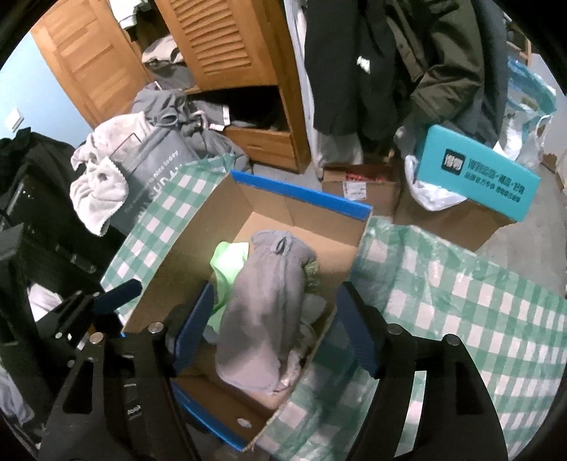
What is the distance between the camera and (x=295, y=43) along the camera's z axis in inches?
16.78

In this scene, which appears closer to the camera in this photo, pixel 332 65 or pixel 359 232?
pixel 359 232

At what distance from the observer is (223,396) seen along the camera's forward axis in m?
0.236

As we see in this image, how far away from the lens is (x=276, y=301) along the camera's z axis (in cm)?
25.7

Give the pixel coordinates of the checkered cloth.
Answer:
(461,301)

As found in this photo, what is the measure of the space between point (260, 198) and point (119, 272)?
39.8cm

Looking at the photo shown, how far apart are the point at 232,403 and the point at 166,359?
257 millimetres

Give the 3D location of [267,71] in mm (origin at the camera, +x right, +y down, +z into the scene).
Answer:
(-21, -482, 544)

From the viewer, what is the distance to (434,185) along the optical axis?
391 mm

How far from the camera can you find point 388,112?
1.352 ft

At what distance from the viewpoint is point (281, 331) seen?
8.99 inches

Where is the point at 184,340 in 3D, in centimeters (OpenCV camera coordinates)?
(-3.5, 4.4, 7.3)

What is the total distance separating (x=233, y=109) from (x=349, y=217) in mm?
888

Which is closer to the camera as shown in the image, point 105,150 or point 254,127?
point 105,150

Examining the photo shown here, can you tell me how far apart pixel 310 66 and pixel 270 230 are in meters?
0.418

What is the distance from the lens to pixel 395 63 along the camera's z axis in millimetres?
324

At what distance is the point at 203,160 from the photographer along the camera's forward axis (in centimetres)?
58.6

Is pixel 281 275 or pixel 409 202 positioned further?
pixel 409 202
